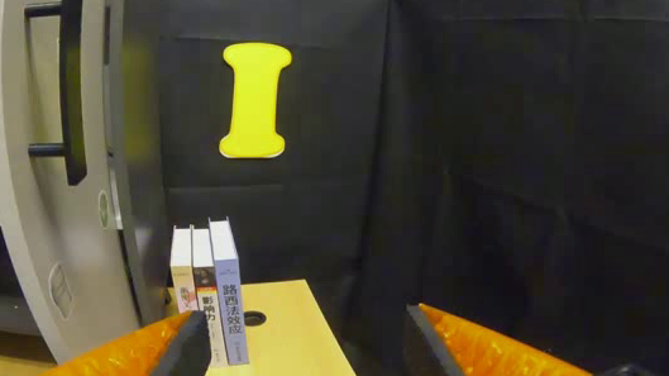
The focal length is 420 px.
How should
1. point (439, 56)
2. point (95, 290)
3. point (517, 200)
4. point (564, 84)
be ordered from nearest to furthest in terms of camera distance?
1. point (95, 290)
2. point (564, 84)
3. point (517, 200)
4. point (439, 56)

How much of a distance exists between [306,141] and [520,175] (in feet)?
1.834

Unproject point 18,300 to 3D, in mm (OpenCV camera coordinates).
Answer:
(-502, 234, 490)

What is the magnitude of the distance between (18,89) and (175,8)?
771mm

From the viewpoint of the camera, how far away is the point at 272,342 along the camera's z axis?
0.718 m

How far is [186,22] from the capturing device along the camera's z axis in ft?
2.716

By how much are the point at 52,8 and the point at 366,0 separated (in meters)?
0.950

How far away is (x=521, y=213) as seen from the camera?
28.77 inches

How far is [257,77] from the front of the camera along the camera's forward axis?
0.947m

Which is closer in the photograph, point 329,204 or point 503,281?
point 503,281

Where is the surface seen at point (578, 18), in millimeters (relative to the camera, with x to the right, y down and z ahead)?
(423, -303, 539)

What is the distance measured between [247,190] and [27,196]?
84.7 cm

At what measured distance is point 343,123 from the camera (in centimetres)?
107.8

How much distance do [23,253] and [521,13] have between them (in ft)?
2.708

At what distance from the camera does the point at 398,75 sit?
102.7cm

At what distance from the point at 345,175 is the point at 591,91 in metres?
0.717

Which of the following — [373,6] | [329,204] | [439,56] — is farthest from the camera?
[329,204]

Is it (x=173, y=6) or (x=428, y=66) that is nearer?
(x=173, y=6)

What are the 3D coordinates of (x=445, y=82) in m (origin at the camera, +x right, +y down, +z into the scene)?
(0.260, -0.266, 0.876)

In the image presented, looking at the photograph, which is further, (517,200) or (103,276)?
(517,200)

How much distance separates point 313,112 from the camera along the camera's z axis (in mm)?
1034

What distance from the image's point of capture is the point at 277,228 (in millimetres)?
1119

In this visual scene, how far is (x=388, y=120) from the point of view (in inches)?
42.04
